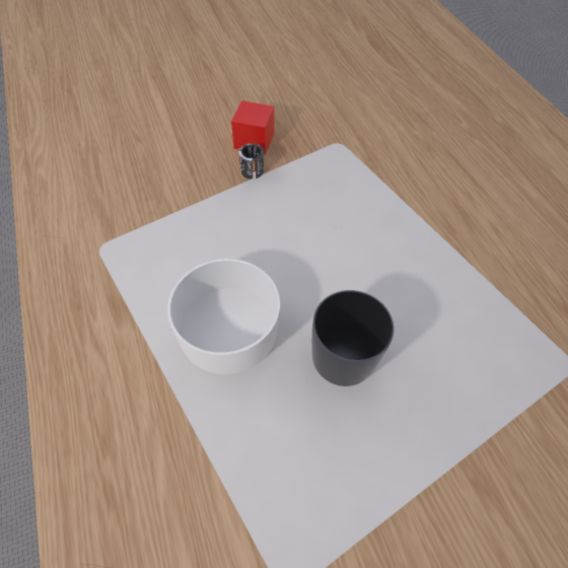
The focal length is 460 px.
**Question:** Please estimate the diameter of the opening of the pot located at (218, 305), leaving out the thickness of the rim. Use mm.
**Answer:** 111

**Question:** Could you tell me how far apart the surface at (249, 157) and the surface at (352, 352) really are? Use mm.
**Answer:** 324

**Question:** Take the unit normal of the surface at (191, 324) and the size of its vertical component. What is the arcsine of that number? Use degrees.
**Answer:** 90

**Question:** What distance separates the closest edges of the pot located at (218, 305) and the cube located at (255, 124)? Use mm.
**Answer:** 236

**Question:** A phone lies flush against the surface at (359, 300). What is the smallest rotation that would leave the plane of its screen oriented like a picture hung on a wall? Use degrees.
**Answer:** 2

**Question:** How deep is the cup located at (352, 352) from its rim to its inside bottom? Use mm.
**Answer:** 72

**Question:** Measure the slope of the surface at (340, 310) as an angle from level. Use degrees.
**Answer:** 86

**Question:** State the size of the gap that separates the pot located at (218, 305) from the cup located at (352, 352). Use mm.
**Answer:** 36

